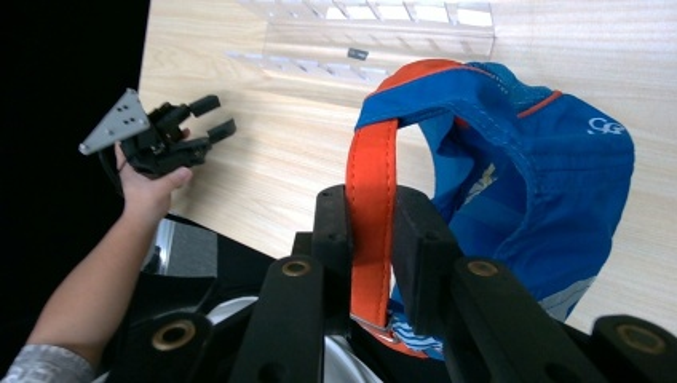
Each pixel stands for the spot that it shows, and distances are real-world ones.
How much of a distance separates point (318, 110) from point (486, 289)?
393 millimetres

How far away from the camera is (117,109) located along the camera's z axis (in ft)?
1.252

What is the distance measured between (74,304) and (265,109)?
1.175 feet

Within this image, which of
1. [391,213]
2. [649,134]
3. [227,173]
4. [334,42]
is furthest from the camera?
[227,173]

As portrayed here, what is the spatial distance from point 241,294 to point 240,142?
25.3 cm

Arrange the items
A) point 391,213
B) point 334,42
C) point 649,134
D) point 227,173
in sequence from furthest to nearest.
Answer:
point 227,173, point 334,42, point 649,134, point 391,213

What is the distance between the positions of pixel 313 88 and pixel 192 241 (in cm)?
126.9

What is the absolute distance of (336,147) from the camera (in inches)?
16.76

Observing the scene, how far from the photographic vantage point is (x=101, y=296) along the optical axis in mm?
459

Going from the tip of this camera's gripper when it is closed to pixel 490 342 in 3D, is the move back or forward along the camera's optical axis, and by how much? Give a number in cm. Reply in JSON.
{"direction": "back", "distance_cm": 5.8}

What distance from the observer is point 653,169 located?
0.284m

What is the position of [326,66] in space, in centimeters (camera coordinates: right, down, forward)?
(-1.2, -12.9, 35.6)

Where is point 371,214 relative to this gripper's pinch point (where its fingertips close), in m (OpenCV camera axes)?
(0.001, 0.000, -0.008)

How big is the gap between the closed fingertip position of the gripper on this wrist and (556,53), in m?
0.306

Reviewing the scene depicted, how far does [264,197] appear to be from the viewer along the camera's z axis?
18.95 inches

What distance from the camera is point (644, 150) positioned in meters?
0.286

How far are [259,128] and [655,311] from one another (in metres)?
0.460

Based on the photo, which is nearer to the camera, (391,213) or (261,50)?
(391,213)

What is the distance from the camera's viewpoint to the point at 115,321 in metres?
0.481

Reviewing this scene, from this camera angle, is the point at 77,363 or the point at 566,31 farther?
the point at 77,363

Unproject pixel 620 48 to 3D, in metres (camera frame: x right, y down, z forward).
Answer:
(0.239, -0.121, 0.291)

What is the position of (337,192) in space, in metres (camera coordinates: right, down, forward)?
(0.000, 0.000, 0.110)

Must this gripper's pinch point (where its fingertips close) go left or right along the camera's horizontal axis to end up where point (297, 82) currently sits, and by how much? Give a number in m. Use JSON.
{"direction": "left", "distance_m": 0.061}

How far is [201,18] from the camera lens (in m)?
0.527

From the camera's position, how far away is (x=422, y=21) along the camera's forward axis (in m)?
0.369

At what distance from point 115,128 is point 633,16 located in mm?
500
